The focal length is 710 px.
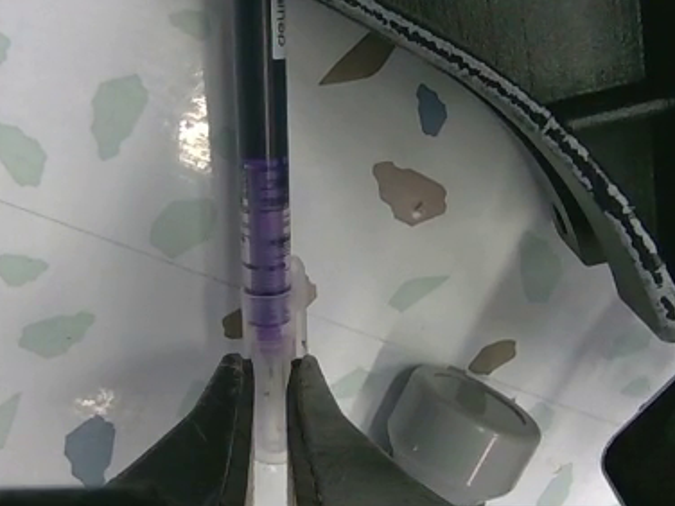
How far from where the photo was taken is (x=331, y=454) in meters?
0.091

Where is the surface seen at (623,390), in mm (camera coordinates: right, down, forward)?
(81, 39, 207)

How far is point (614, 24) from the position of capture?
109 mm

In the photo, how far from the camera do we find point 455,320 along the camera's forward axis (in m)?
0.180

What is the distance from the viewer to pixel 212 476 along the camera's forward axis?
0.082 metres

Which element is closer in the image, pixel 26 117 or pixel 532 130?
pixel 532 130

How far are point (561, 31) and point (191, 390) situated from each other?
0.106m

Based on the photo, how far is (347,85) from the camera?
0.504ft

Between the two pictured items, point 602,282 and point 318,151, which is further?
point 602,282

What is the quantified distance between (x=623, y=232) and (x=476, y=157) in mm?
61

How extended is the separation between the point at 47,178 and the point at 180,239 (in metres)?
0.030

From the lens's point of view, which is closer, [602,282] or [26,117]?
[26,117]

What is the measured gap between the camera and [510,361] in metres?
0.190

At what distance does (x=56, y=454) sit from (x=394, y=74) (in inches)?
4.46

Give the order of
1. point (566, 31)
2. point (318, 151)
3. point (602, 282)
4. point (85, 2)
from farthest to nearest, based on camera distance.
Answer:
1. point (602, 282)
2. point (318, 151)
3. point (85, 2)
4. point (566, 31)

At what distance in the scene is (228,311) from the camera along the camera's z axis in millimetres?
158

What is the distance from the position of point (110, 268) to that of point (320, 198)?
0.158 ft

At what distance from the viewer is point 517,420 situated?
15.4cm

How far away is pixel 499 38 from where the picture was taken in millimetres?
111

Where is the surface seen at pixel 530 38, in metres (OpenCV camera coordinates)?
(0.029, -0.032, 0.110)

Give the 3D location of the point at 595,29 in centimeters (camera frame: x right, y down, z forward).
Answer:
(3.8, -3.3, 10.9)

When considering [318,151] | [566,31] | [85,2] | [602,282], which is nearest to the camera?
[566,31]

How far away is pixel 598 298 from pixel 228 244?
10.2cm
